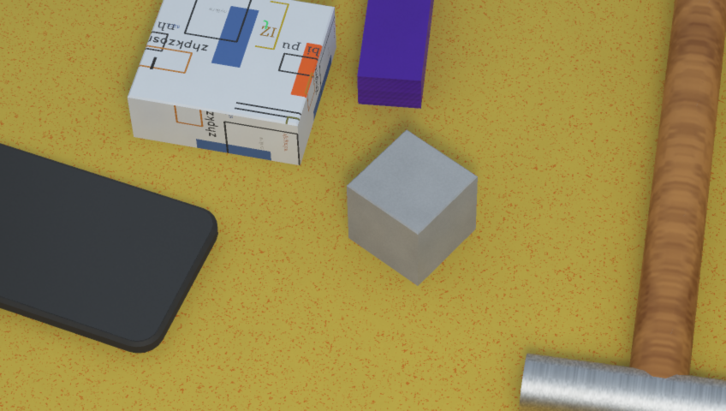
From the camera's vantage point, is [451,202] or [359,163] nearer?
[451,202]

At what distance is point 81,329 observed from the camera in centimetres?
96.8

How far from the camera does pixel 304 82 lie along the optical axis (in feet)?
3.330

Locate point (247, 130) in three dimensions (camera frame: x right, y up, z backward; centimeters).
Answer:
(-5.1, 3.3, -101.2)

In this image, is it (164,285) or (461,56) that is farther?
(461,56)

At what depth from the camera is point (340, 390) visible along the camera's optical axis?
3.135ft

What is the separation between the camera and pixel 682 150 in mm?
995

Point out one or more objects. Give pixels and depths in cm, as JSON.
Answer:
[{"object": "cube", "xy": [412, 207], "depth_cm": 96.2}]

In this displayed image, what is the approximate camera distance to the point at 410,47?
1.039 metres

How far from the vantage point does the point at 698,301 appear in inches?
38.52

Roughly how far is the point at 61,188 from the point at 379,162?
146 millimetres

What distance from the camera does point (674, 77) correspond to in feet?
3.358

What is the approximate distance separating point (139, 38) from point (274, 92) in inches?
3.68

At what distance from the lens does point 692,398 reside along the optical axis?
91.9 cm

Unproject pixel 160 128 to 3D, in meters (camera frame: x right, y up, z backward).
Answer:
(-0.092, 0.035, -1.026)

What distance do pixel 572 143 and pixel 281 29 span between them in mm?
142

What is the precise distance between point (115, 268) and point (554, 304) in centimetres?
19.1

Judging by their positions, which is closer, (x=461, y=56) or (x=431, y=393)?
(x=431, y=393)
